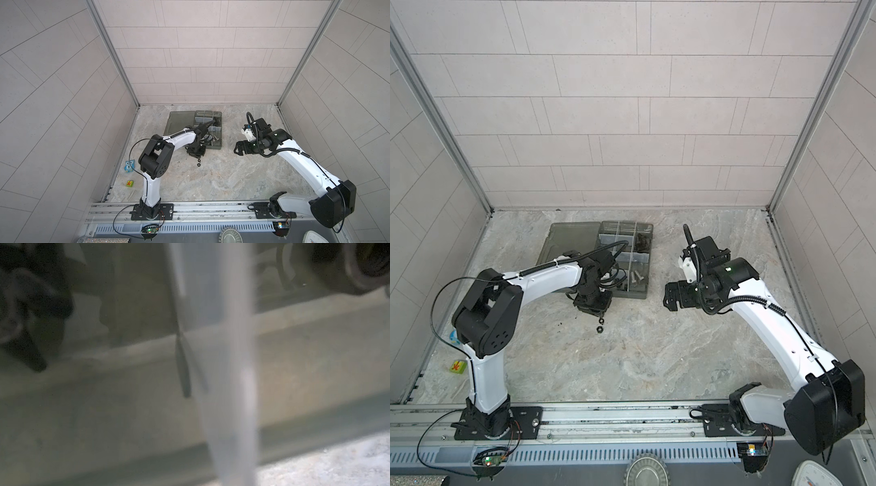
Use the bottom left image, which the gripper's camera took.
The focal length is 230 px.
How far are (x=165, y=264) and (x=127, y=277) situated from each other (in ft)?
0.04

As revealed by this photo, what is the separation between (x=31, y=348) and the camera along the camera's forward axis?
0.06 meters

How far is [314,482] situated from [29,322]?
5.03 inches

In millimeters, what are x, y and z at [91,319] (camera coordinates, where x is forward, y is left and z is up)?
(66, 29, 11)

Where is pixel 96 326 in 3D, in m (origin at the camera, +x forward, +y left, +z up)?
(0.067, 0.027, 0.010)

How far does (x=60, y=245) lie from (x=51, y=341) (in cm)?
2.3

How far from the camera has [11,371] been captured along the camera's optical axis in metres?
0.07

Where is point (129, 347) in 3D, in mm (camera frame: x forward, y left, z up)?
(71, 20, 4)

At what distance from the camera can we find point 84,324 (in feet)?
0.22

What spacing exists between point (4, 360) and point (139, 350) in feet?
0.12

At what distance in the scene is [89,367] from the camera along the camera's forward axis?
0.234 ft

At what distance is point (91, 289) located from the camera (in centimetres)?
6.4

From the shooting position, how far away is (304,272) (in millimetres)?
71

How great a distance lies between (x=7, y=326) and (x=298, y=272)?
0.07m

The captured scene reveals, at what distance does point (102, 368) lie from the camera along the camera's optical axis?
0.07 m

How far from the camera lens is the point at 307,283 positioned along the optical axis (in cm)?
7.2

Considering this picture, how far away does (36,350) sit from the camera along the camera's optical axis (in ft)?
0.20

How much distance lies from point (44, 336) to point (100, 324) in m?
0.01
